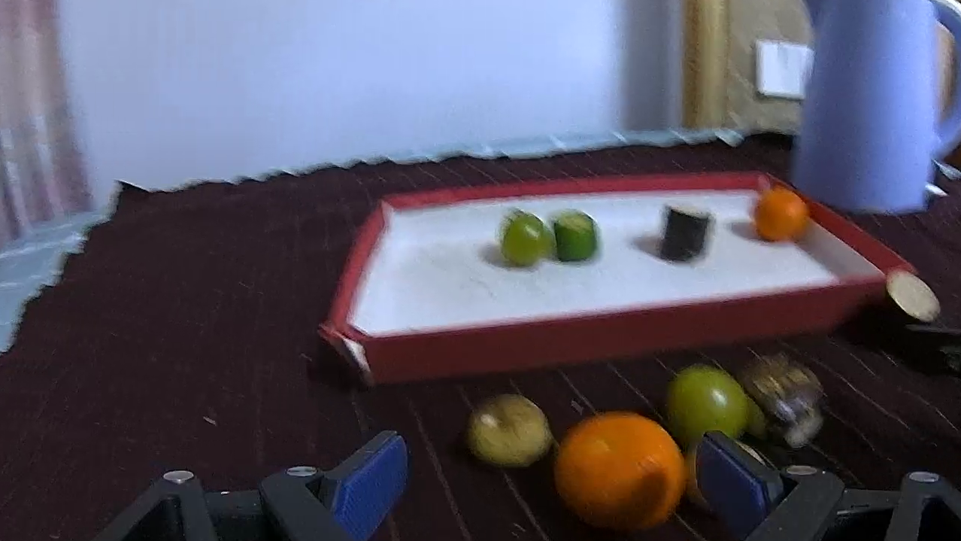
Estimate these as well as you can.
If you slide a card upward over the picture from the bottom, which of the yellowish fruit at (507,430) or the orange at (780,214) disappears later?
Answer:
the orange
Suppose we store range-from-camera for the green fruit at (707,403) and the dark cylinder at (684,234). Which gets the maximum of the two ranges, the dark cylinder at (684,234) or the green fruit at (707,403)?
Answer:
the dark cylinder
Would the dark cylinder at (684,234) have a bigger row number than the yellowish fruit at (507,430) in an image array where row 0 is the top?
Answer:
no
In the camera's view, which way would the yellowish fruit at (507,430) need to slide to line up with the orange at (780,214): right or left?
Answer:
right
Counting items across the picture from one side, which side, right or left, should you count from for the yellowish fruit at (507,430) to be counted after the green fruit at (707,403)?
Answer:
right
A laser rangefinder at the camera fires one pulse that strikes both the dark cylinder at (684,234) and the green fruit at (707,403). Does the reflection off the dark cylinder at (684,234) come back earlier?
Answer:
no
